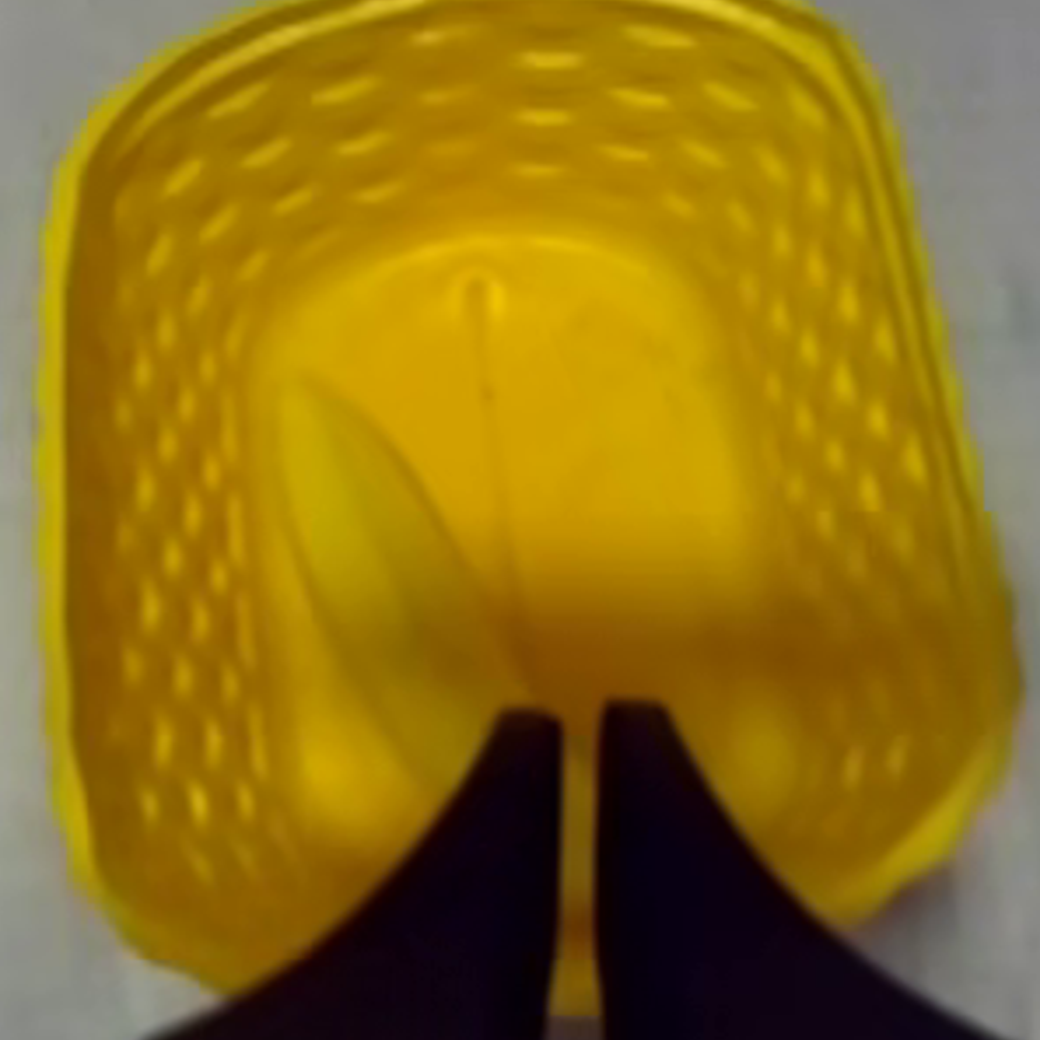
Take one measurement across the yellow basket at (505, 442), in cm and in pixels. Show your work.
True span ≈ 17.8 cm
Opposite edges: (42, 520), (963, 449)
Apparent span = √((963 − 42)² + (520 − 449)²) = 924 px
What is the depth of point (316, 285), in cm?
36.4
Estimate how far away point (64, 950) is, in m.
0.319
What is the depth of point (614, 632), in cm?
35.0
